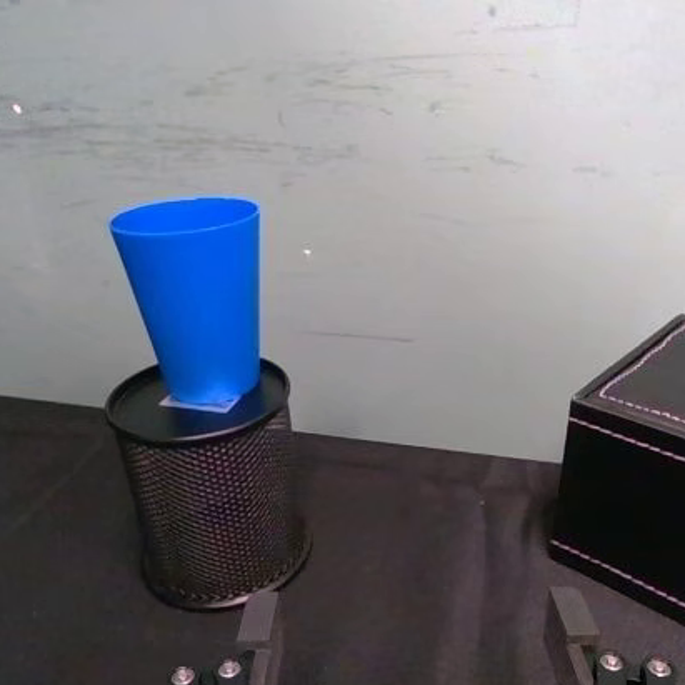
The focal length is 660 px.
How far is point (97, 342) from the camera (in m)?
0.828
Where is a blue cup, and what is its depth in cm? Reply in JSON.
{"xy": [187, 250], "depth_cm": 25.5}
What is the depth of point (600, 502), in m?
0.300
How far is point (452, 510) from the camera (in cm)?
37.1
